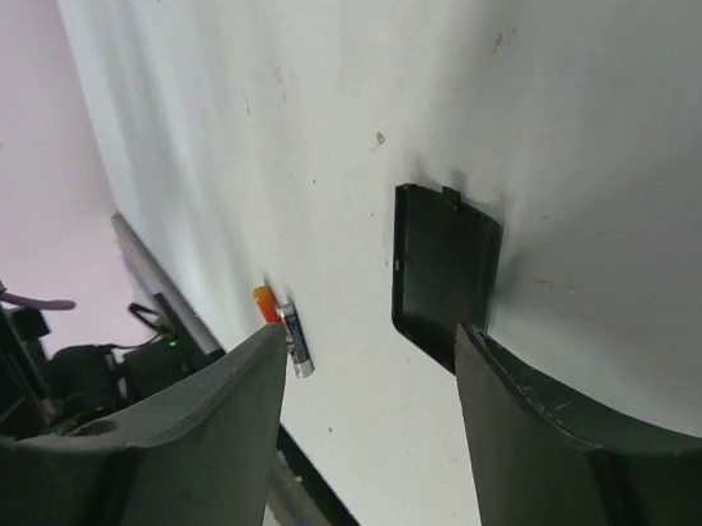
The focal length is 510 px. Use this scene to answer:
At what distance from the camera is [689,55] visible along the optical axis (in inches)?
3.45

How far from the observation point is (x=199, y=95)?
30.0 centimetres

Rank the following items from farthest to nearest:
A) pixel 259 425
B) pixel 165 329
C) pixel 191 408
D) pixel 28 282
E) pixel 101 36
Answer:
pixel 28 282 > pixel 165 329 > pixel 101 36 > pixel 259 425 > pixel 191 408

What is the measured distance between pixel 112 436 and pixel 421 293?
0.119 meters

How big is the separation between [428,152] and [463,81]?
1.01 inches

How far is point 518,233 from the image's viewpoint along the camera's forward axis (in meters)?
0.133

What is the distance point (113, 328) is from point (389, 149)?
786mm

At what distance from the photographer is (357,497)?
0.300m

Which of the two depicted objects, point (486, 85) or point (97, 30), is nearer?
point (486, 85)

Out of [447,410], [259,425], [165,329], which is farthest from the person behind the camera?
[165,329]

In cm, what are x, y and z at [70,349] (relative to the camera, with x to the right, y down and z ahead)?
(-27.8, 8.6, 50.6)

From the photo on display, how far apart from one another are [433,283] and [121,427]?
0.364 feet

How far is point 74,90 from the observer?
0.649 meters

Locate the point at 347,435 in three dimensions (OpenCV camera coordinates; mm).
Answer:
(-2, 97, 279)

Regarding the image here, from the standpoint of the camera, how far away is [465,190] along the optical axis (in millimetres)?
145

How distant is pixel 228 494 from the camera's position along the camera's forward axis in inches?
3.54

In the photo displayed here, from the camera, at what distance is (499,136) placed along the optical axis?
12.9 centimetres

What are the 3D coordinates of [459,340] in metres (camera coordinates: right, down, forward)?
(0.030, 0.022, 0.139)

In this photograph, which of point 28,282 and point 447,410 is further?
point 28,282

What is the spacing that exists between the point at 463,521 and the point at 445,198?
14.0 cm

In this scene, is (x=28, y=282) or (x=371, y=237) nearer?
(x=371, y=237)

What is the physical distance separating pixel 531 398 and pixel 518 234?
0.058 meters

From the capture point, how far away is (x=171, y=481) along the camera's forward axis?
0.066m
